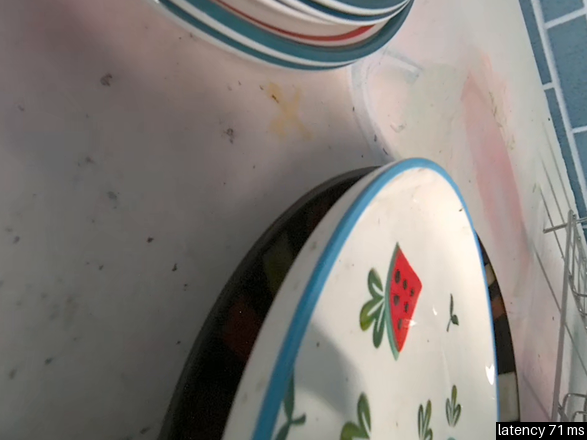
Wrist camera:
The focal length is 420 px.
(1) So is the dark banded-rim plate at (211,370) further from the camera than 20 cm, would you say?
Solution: no
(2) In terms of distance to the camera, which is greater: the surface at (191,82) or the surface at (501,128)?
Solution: surface at (501,128)
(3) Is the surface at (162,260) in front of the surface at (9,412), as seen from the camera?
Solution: no
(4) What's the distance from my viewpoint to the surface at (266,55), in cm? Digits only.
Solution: 11.6
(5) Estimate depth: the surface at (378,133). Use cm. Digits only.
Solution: 19.8
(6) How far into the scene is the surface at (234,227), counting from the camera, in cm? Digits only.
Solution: 13.3
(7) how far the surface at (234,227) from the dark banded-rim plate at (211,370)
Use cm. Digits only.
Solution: 4.9
